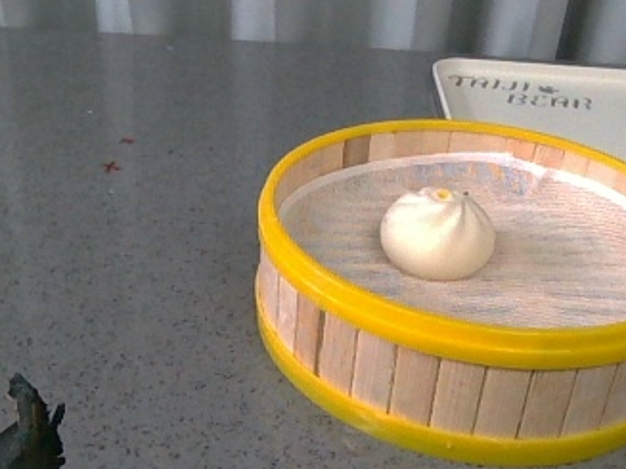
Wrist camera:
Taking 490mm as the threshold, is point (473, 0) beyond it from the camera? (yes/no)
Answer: yes
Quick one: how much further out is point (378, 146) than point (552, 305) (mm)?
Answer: 93
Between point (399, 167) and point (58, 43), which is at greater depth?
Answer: point (58, 43)
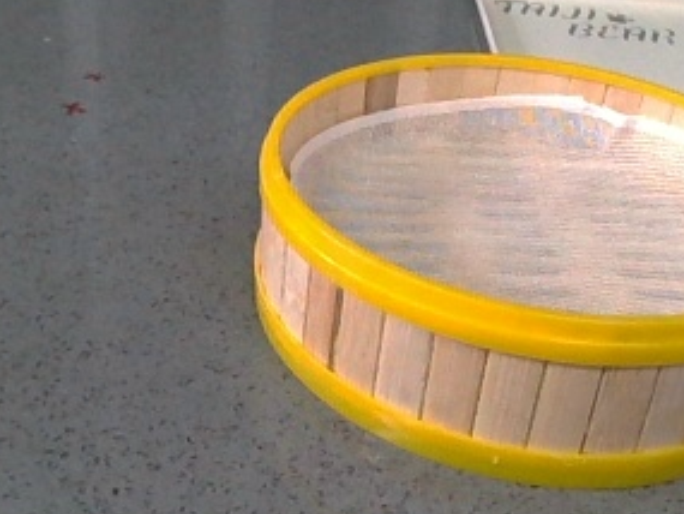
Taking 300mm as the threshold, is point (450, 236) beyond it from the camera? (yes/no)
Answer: yes
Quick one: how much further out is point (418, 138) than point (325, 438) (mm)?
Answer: 130
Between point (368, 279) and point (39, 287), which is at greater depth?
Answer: point (39, 287)
